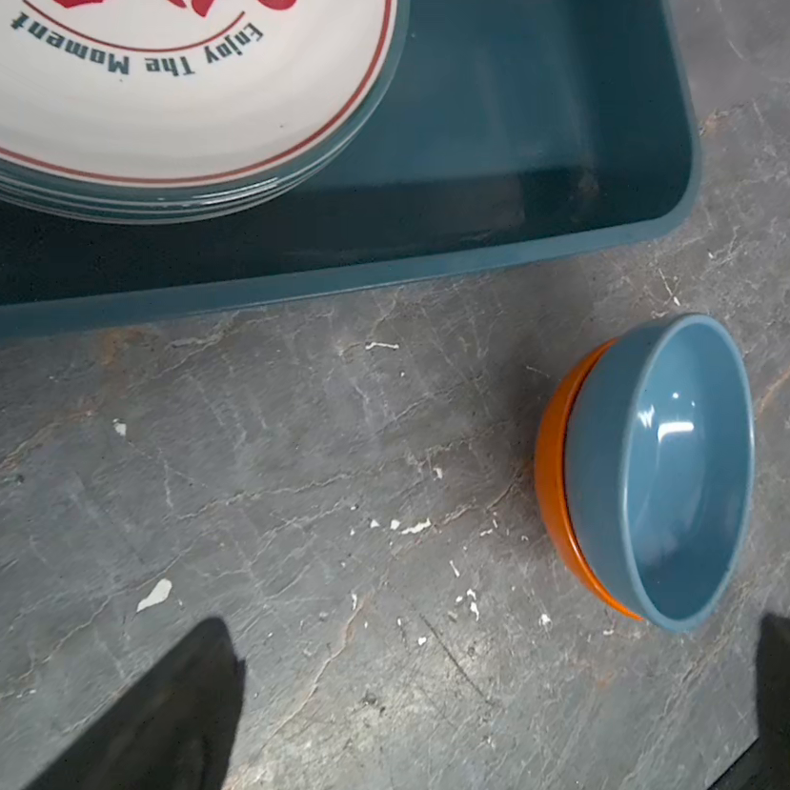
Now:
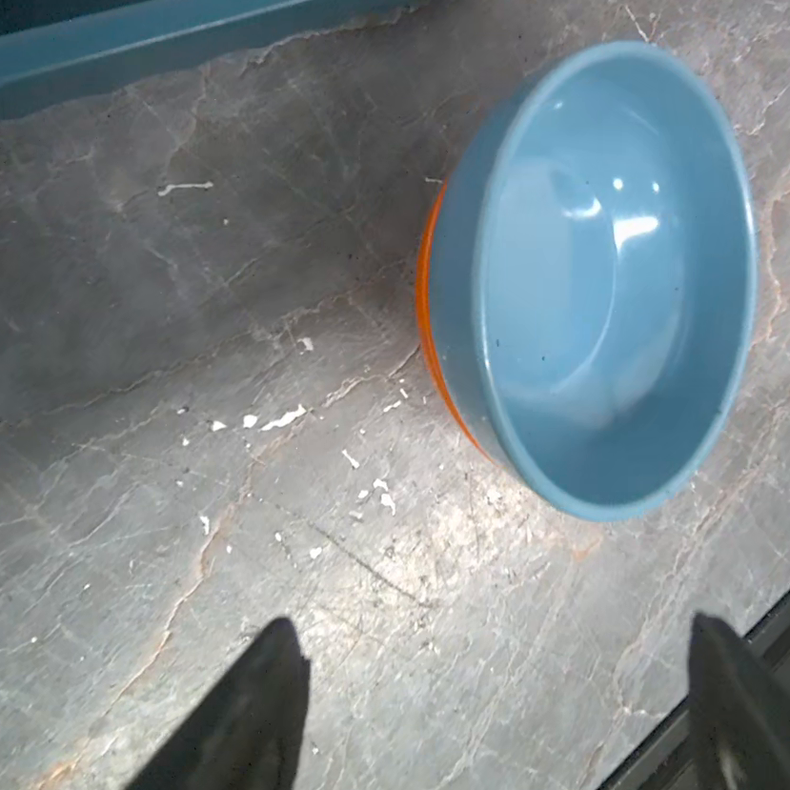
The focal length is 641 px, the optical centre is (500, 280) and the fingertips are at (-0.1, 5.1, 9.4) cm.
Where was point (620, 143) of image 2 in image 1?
[678, 371]
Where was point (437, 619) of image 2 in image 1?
[496, 718]
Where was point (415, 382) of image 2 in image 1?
[503, 516]
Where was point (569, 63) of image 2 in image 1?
[678, 324]
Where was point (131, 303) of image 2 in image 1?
[336, 422]
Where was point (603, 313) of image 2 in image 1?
[647, 485]
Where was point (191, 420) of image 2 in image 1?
[358, 516]
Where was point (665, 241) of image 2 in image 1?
[693, 440]
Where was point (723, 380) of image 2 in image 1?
[731, 548]
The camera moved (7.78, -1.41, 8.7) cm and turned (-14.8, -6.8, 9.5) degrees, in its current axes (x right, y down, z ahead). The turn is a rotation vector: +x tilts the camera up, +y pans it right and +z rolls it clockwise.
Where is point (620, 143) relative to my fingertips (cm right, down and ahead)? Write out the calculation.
Match in image 1: (678, 371)
Lens distortion: small
Corrected for the turn = (678, 371) rotated by (14.8, 6.8, -9.5) degrees = (763, 167)
Shift in x = 763 - 620 = 143 px
Pixels from centre = 763 - 500 = 263 px
Depth = (focal length * move right - pixels from centre * move ahead) / shift = (641 * 7.78 - 263 * 8.7) / 143 = (4986.98 - 2288.1) / 143 = 2698.88 / 143 = 18.9 cm
Right of the camera ≈ 3.6 cm
Down from the camera ≈ -3.8 cm
Offset = (right, down, depth) - fingertips = (3.6, -3.8, 18.9) - (-0.1, 5.1, 9.4) = (3.7, -8.9, 9.5) cm
Between the fingers? no
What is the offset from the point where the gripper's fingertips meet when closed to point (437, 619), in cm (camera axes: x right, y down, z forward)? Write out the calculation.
Match in image 1: (496, 718)
Lens distortion: small
Corrected for the turn = (496, 718) rotated by (14.8, 6.8, -9.5) degrees = (620, 501)
Shift in x = 620 - 437 = 183 px
Pixels from centre = 620 - 500 = 120 px
Depth = (focal length * move right - pixels from centre * move ahead) / shift = (641 * 7.78 - 120 * 8.7) / 183 = (4986.98 - 1044) / 183 = 3942.98 / 183 = 21.5 cm
Right of the camera ≈ -2.1 cm
Down from the camera ≈ 10.7 cm
Offset = (right, down, depth) - fingertips = (-2.1, 10.7, 21.5) - (-0.1, 5.1, 9.4) = (-2.0, 5.6, 12.1) cm
Between the fingers? no
